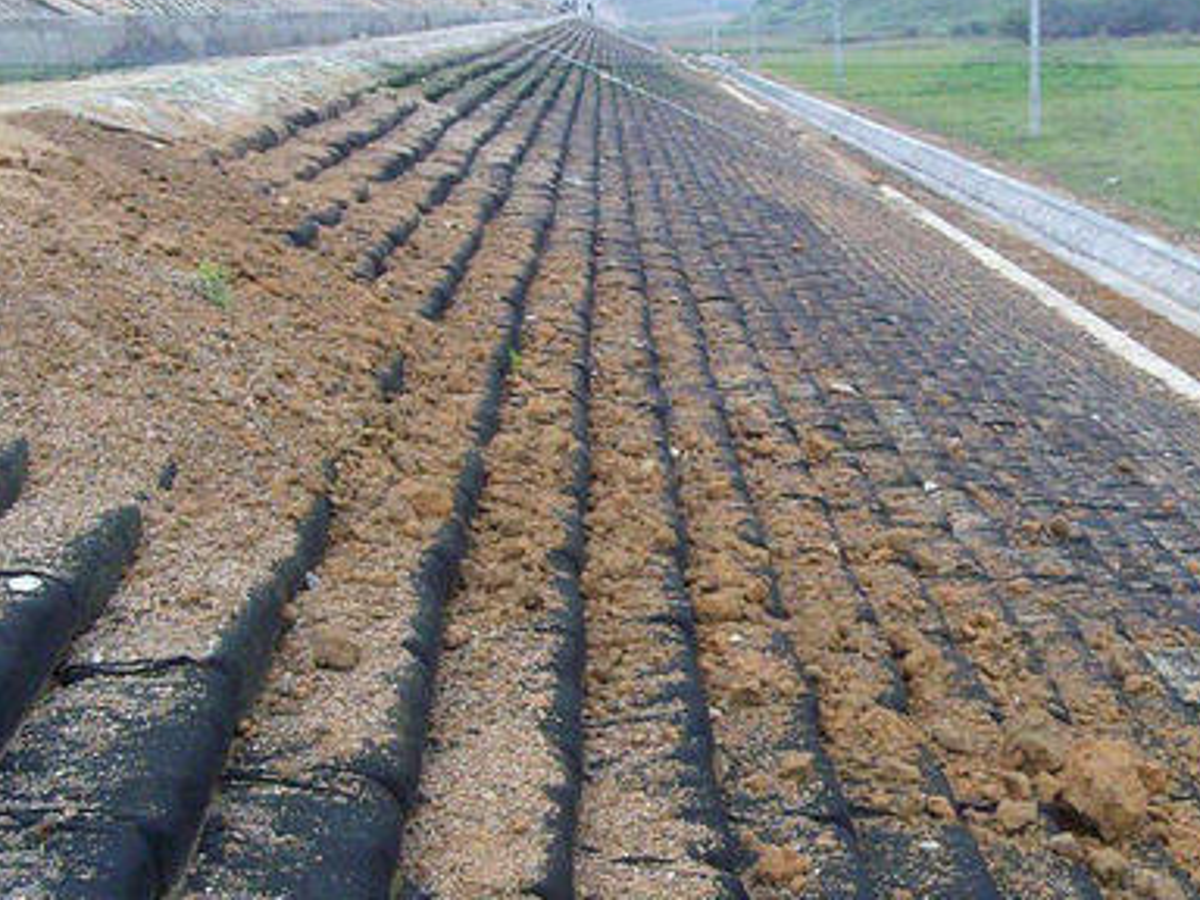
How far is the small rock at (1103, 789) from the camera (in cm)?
291.8
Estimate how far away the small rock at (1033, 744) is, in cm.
308.0
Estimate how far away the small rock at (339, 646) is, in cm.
256.7
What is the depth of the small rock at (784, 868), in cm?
237.5
